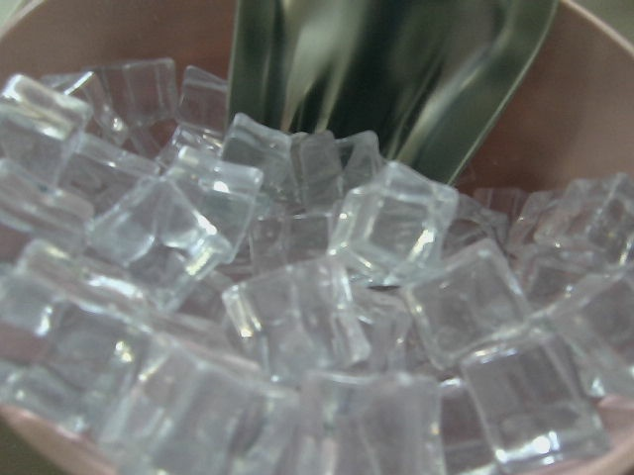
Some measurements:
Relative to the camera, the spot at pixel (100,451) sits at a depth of 0.09 m.
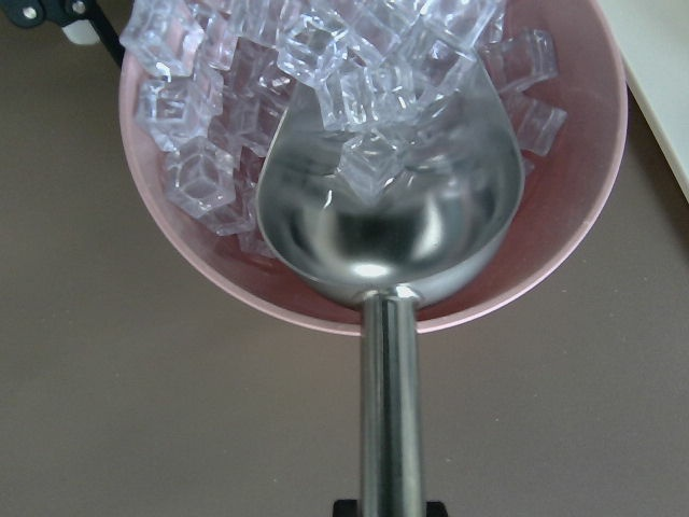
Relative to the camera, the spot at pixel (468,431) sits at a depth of 0.26 m.
